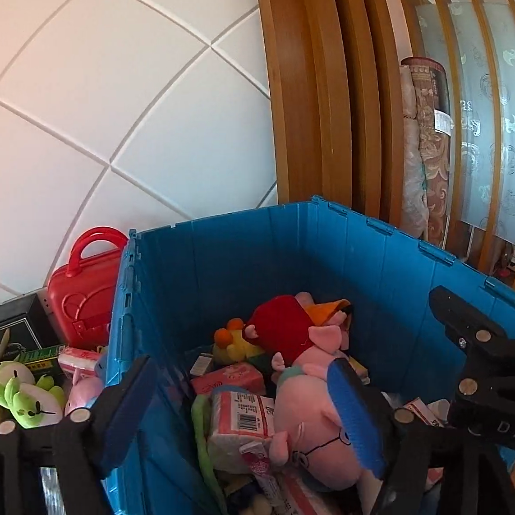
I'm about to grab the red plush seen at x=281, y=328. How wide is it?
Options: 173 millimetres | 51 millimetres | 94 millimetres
94 millimetres

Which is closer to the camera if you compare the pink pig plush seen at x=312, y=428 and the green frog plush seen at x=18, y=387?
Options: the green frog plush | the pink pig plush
the pink pig plush

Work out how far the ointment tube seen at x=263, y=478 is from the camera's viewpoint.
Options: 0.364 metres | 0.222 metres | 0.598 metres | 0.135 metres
0.222 metres

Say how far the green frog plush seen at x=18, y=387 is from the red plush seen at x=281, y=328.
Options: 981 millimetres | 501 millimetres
501 millimetres

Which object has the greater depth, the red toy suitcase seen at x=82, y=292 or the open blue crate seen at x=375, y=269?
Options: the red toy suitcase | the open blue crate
the red toy suitcase

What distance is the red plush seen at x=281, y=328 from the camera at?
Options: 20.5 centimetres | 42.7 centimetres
42.7 centimetres

